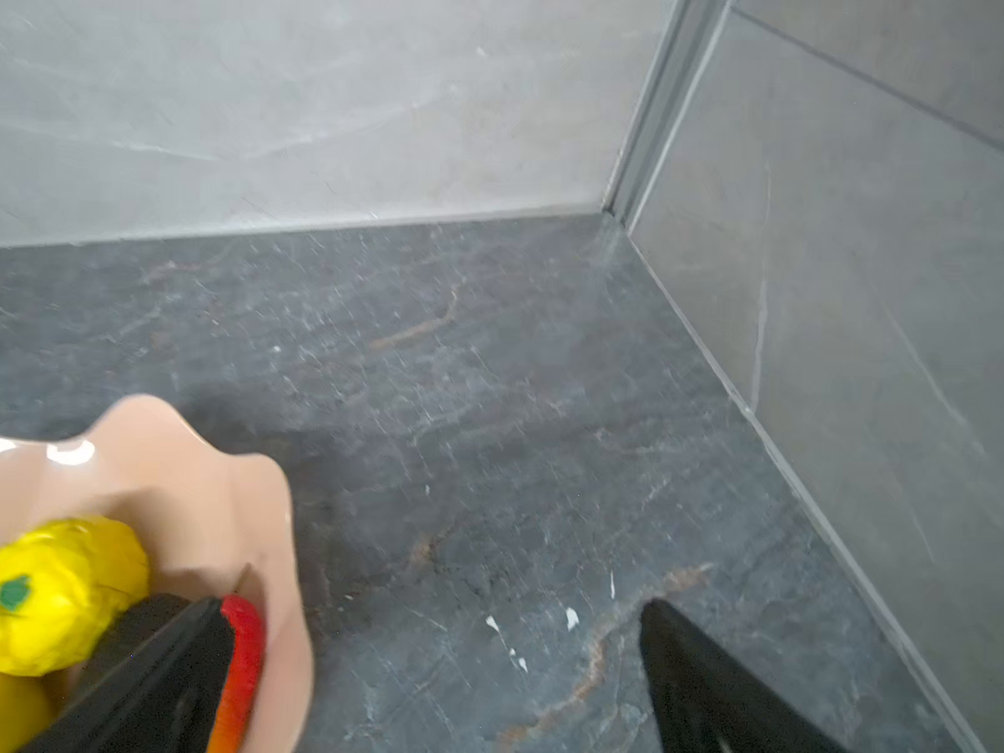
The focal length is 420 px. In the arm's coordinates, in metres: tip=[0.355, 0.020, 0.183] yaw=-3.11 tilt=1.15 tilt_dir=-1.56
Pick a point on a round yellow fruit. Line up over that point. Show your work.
Round yellow fruit: at (56, 584)
Spot straight below the gripper: (424, 689)
Error right in the picture ≈ -0.163 m
Error up in the picture ≈ 0.032 m
Picture right, in the arm's axes = (cos(yaw), sin(yaw)) = (cos(-3.11), sin(-3.11)) = (-1.000, -0.032)
Picture up, in the arm's axes = (-sin(yaw), cos(yaw)) = (0.032, -1.000)
Move = error right * picture right + error up * picture up = -0.163 * (-1.000, -0.032) + 0.032 * (0.032, -1.000) = (0.164, -0.027) m
Target = tip + move = (0.355, 0.020) + (0.164, -0.027) = (0.519, -0.007) m
Distance to move = sqrt(0.164^2 + (-0.027)^2) = 0.166 m
Lined up already (within 0.02 m)? 0.166 >= 0.02, so no
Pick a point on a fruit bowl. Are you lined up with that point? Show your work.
Fruit bowl: at (203, 503)
Spot straight below the gripper: (424, 689)
Error right in the picture ≈ -0.128 m
Error up in the picture ≈ 0.081 m
Picture right, in the arm's axes = (cos(yaw), sin(yaw)) = (cos(-3.11), sin(-3.11)) = (-1.000, -0.032)
Picture up, in the arm's axes = (-sin(yaw), cos(yaw)) = (0.032, -1.000)
Move = error right * picture right + error up * picture up = -0.128 * (-1.000, -0.032) + 0.081 * (0.032, -1.000) = (0.131, -0.077) m
Target = tip + move = (0.355, 0.020) + (0.131, -0.077) = (0.486, -0.057) m
Distance to move = sqrt(0.131^2 + (-0.077)^2) = 0.152 m
Lined up (within 0.02 m)? 0.152 >= 0.02, so no
